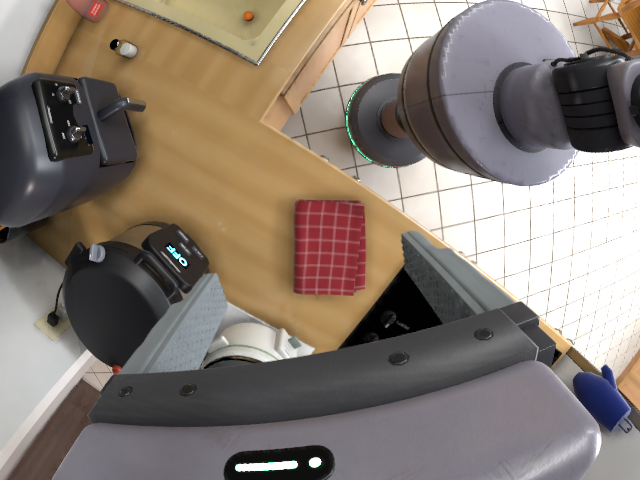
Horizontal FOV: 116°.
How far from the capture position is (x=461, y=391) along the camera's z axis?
5.0cm

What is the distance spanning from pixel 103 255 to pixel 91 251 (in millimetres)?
24

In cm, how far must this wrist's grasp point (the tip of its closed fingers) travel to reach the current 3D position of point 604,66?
38.8

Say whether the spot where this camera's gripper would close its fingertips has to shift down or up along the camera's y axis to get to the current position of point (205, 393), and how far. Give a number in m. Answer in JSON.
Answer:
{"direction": "down", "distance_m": 0.017}

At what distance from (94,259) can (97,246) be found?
0.024 meters

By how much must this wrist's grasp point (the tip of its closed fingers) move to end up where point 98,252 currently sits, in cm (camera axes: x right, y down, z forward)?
(-37.2, 0.2, 26.4)

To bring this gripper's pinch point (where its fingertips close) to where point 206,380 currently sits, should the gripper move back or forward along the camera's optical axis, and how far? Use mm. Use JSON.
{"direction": "back", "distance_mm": 115}

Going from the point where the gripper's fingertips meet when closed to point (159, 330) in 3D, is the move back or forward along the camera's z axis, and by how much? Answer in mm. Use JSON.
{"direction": "back", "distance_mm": 63}

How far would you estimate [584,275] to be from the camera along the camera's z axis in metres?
1.800

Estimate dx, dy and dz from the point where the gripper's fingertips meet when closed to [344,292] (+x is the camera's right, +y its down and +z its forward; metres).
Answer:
(0.063, 0.104, 0.549)

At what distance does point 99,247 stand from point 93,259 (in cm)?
2.4

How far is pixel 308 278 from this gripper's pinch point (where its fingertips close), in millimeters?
544

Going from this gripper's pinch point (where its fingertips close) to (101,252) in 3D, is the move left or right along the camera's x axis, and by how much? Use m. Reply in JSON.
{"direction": "left", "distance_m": 0.365}

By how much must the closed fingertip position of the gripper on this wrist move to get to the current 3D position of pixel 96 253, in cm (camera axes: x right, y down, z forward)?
(-37.5, 0.4, 26.1)

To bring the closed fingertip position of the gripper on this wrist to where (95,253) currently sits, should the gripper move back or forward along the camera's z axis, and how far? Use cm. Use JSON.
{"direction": "forward", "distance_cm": 25.8}

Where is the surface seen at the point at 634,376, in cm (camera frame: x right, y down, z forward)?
(345.0, 149.7, 200.1)

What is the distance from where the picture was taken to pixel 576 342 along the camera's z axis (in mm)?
1993

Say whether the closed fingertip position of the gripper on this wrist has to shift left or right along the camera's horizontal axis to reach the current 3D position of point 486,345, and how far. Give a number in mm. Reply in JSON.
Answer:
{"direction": "right", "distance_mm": 42}

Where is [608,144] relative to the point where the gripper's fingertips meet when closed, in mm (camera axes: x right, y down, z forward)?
(345, -131, 67)

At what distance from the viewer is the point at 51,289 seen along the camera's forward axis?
635 mm
